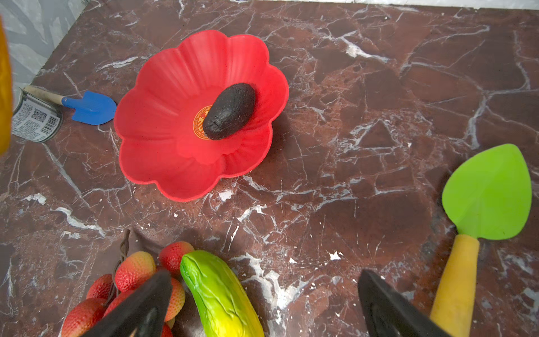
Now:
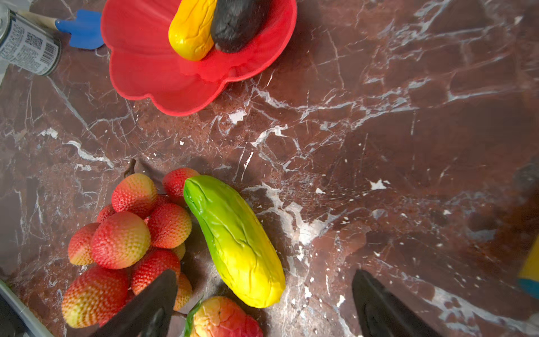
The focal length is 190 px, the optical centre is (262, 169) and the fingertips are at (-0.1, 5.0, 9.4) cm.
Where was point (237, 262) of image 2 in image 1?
[226, 331]
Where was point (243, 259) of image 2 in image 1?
[232, 328]
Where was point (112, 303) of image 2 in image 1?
out of view
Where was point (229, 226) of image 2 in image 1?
[220, 298]
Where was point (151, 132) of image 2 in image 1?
[146, 204]
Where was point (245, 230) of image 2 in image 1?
[233, 301]
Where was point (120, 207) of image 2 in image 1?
[124, 286]
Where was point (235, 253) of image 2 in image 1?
[225, 323]
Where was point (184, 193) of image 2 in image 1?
[180, 267]
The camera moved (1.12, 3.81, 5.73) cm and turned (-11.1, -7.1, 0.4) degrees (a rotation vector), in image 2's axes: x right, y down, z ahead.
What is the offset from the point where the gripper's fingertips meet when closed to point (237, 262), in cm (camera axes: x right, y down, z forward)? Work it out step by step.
Match in image 1: (226, 331)
Lens distortion: small
Without the rotation = (226, 331) rotated by (11.1, 7.1, -0.4) degrees = (254, 274)
Disparity in x = 254 - 237 = 17 px
Pixels from centre = 254 - 262 = -8 px
Depth = (focal length · move right - pixels from centre · move ahead) / disparity = (190 · 1.12 - (-8) · 5.73) / 17 = (212.8 - (-45.84)) / 17 = 258.64 / 17 = 15.2 cm
Right of the camera ≈ -2.0 cm
Down from the camera ≈ 6.9 cm
Offset = (right, down, depth) - fingertips = (-2.0, 6.9, 15.2) - (-0.1, 5.0, 9.4) = (-1.9, 1.9, 5.8) cm
Is that point where the fingertips would close? no
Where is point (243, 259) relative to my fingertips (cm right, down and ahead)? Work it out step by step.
Match in image 1: (232, 328)
Lens distortion: small
Without the rotation = (232, 328) rotated by (11.1, 7.1, -0.4) degrees = (259, 272)
Disparity in x = 259 - 243 = 16 px
Pixels from centre = 259 - 262 = -3 px
Depth = (focal length · move right - pixels from centre · move ahead) / disparity = (190 · 1.12 - (-3) · 5.73) / 16 = (212.8 - (-17.19)) / 16 = 229.99 / 16 = 14.4 cm
Right of the camera ≈ -1.4 cm
Down from the camera ≈ 6.4 cm
Offset = (right, down, depth) - fingertips = (-1.4, 6.4, 14.4) - (-0.1, 5.0, 9.4) = (-1.3, 1.4, 5.0) cm
Is that point where the fingertips would close? no
